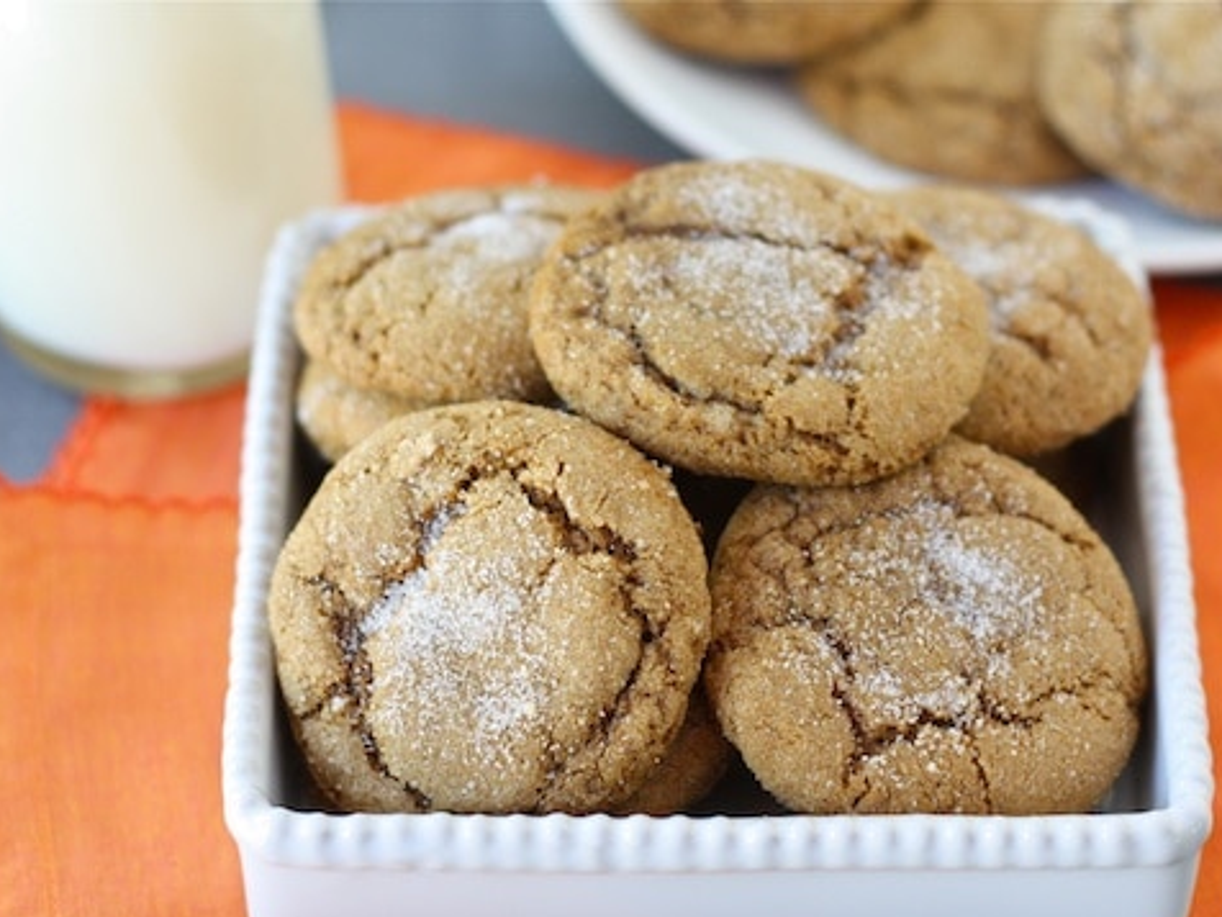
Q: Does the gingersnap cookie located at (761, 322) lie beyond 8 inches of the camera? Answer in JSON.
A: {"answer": true}
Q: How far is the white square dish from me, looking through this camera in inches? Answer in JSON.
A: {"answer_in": 17.6}
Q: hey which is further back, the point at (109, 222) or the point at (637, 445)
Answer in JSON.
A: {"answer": "point at (109, 222)"}
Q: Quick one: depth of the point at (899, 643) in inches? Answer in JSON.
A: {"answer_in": 18.7}
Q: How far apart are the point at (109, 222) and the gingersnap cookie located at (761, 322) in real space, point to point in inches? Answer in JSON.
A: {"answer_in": 7.1}
